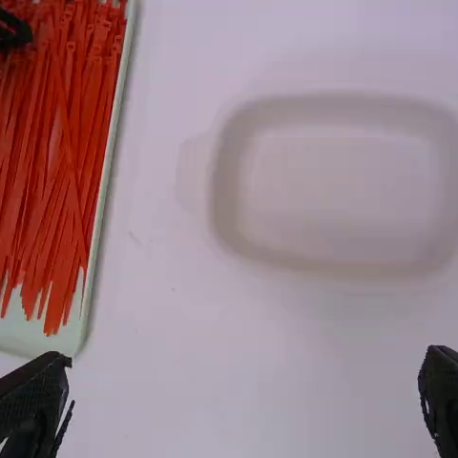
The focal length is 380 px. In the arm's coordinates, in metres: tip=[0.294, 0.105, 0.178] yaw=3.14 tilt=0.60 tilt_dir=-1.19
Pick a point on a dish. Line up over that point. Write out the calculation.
Dish: pixel (347, 106)
Where the gripper would land: (312, 302)
Error right in the picture ≈ 0.033 m
Error up in the picture ≈ 0.150 m
Picture right, in the arm's axes = (cos(yaw), sin(yaw)) = (cos(3.14), sin(3.14)) = (-1.000, 0.002)
Picture up, in the arm's axes = (-sin(yaw), cos(yaw)) = (-0.002, -1.000)
Move = error right · picture right + error up · picture up = 0.033 · (-1.000, 0.002) + 0.150 · (-0.002, -1.000) = (-0.033, -0.150) m
New position = tip + move = (0.294, 0.105) + (-0.033, -0.150) = (0.261, -0.045) m
Length of the move = √((-0.033)² + (-0.150)²) = 0.154 m
Lined up before the move (within 0.02 m)? 0.154 ≥ 0.02, so no
